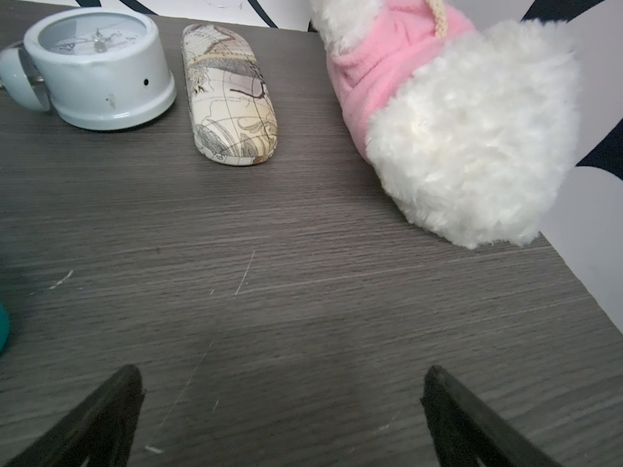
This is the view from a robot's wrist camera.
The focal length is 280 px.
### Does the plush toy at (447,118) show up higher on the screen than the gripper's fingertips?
Yes.

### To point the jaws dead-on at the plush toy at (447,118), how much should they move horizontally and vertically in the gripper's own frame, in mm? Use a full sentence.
To line the gripper up with the plush toy at (447,118) in its own frame, it should move 77 millimeters to the right and 67 millimeters up.

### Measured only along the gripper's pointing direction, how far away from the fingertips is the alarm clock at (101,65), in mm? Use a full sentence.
To be level with the alarm clock at (101,65), the gripper must still advance 131 millimeters.

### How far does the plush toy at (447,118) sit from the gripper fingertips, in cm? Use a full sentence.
The distance separating the plush toy at (447,118) from the fingertips is 13.3 centimeters.

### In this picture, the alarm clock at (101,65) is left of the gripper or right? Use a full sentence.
Compared with the jaws, the alarm clock at (101,65) is off to the left.

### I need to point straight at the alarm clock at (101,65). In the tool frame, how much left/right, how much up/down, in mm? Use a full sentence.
The alignment correction needed for the alarm clock at (101,65) in the gripper frame is 119 millimeters to the left and 89 millimeters up.

